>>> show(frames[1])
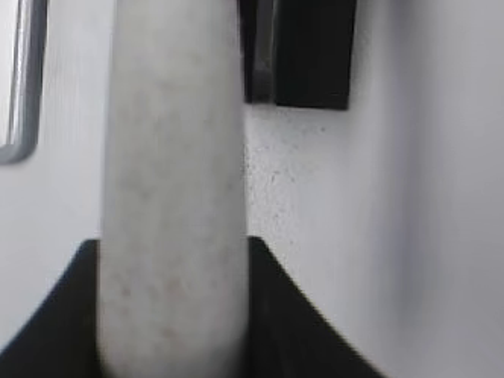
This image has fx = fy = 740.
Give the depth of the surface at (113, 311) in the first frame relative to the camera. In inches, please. The depth is 3.6 in.
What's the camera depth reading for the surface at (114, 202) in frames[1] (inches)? Maybe 3.6 in.
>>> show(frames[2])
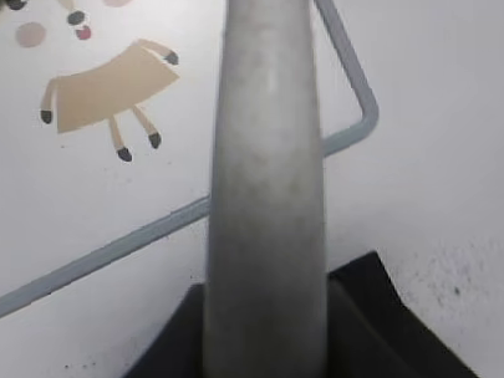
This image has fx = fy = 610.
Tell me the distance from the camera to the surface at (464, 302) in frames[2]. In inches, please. Somewhere near 12.1 in.
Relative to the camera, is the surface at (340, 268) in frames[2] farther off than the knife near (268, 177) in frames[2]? yes
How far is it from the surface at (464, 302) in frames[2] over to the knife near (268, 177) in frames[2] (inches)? Close to 9.9 in.
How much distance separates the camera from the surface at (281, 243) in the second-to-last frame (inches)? Approximately 12.8 in.
